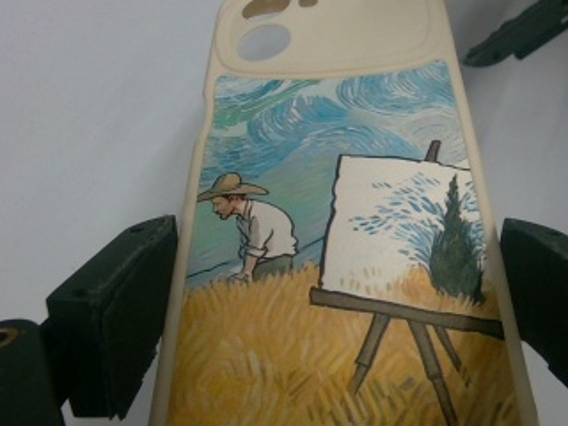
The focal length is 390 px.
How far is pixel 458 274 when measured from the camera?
0.251ft

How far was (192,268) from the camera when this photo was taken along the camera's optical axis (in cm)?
8.6

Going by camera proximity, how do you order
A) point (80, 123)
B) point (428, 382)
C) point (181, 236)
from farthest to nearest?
point (80, 123) > point (181, 236) > point (428, 382)

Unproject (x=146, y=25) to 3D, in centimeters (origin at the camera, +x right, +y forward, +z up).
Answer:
(-9.1, 25.9, 12.4)

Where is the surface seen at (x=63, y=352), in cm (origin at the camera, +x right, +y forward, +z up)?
(-3.6, 6.5, -2.3)

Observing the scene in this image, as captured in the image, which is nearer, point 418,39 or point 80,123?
point 418,39

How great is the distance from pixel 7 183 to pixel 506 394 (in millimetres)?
236

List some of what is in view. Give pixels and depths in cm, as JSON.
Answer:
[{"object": "cream phone case", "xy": [345, 267], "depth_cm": 8.2}]

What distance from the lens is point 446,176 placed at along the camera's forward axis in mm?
85

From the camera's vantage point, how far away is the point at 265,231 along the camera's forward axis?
8.8 cm

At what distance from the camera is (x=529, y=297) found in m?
0.077

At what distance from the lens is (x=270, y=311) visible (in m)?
0.080

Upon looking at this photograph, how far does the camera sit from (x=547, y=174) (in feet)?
0.640

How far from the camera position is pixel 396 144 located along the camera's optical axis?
0.090 metres

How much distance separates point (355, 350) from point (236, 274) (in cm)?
2.9

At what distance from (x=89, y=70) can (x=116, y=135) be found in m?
0.057

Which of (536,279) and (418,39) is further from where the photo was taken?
(418,39)

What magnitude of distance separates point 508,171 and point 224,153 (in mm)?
167
